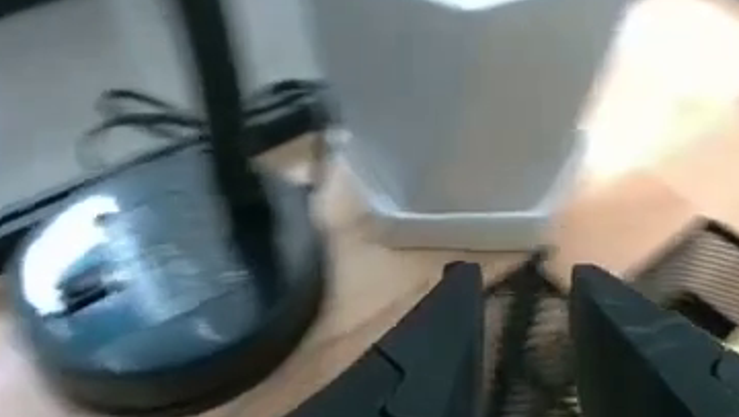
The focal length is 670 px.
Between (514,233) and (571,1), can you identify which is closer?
(571,1)

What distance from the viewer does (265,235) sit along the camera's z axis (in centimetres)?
30.4

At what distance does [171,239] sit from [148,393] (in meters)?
0.072

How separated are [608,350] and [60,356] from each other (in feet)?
0.794

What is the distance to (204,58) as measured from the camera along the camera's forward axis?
24.5cm

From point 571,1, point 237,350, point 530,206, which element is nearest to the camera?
point 571,1

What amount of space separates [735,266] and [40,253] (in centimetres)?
29.3

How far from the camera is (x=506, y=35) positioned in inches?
8.84

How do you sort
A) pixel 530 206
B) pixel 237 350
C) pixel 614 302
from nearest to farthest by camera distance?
1. pixel 614 302
2. pixel 237 350
3. pixel 530 206

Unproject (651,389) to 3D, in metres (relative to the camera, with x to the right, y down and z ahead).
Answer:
(0.029, 0.019, 0.065)

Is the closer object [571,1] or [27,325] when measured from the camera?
[571,1]

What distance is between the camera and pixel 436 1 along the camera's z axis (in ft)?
0.712

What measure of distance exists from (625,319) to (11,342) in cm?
29.8

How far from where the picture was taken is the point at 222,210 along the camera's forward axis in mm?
307

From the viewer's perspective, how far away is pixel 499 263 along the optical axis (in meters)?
0.312

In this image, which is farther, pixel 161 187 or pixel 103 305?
pixel 161 187

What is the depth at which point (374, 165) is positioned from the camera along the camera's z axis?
0.310 meters

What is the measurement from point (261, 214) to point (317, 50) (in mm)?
76

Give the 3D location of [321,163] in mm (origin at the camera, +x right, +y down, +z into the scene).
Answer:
(-23, -23, 346)

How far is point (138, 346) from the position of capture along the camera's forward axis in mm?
268

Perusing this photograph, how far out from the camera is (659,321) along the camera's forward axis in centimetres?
7.8

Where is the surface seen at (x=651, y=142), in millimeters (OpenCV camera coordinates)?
(163, -38, 364)

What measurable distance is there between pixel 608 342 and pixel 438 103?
181 millimetres
